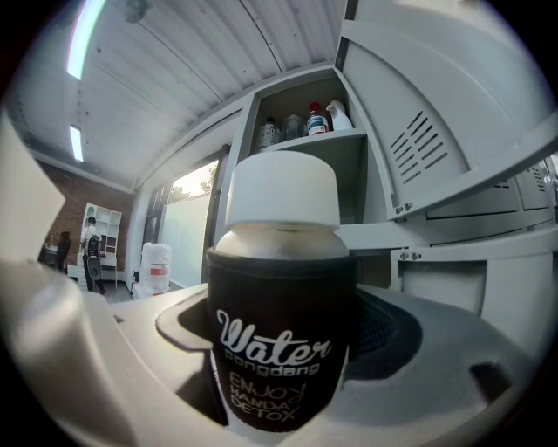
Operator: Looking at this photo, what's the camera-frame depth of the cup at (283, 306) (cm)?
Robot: 6.3cm
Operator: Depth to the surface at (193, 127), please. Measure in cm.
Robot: 126.8cm
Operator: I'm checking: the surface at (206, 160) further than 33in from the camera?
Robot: yes
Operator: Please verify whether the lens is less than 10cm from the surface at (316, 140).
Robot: no
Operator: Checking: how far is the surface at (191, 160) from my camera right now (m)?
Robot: 1.722m
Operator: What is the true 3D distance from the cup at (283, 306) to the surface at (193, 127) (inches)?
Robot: 79.8in
